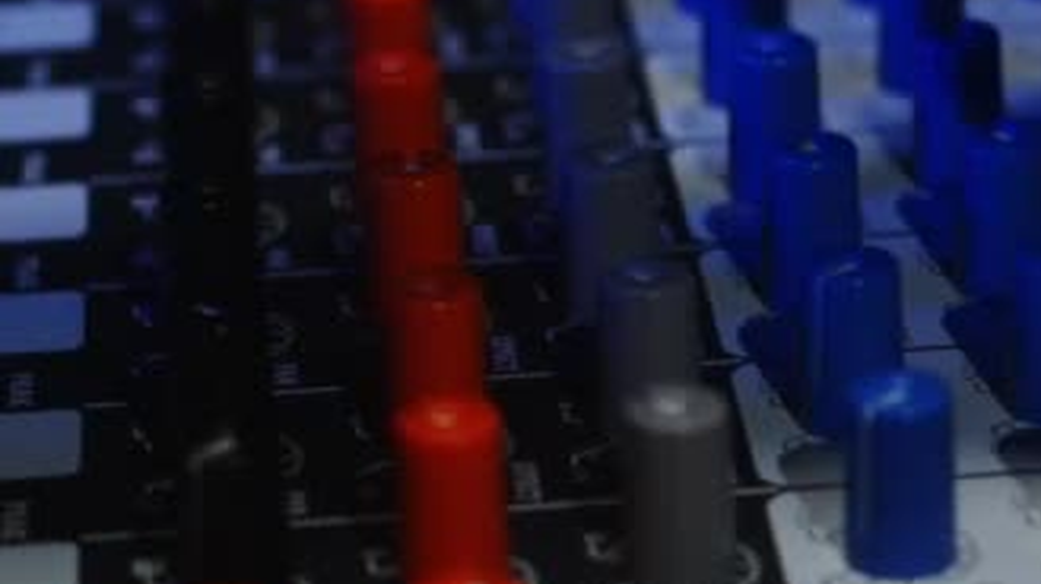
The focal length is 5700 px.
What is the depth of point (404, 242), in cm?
44.2
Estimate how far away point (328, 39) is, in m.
0.512
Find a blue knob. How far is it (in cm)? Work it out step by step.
Location: (899, 477)
Endpoints: (899, 579), (902, 369)
Size in pixels = sqrt((902 - 899)**2 + (579 - 369)**2) = 210 px
True size ~ 1.5 cm
Depth = focal length * true size / size in pixels = 5700 * 1.5 / 210 = 40.7 cm
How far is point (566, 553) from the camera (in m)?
0.411
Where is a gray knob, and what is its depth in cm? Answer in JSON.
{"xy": [677, 490], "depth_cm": 40.3}
